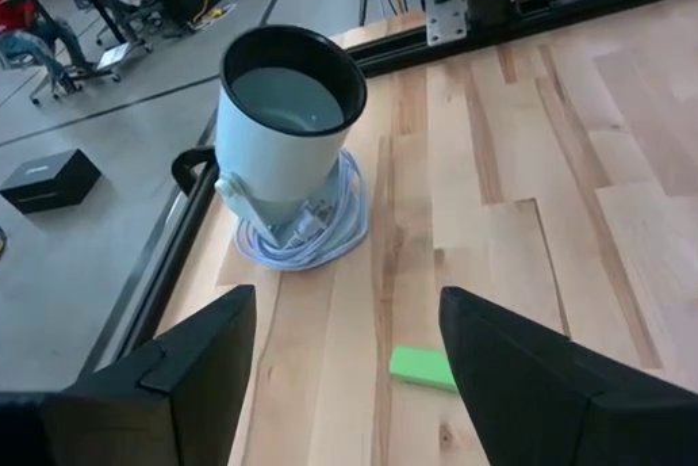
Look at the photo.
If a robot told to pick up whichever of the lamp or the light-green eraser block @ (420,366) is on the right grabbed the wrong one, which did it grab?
the lamp

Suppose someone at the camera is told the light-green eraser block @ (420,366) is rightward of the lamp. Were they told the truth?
yes

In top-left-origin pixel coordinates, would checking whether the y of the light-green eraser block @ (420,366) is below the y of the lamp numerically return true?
no

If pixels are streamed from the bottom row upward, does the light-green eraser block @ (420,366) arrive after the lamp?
no

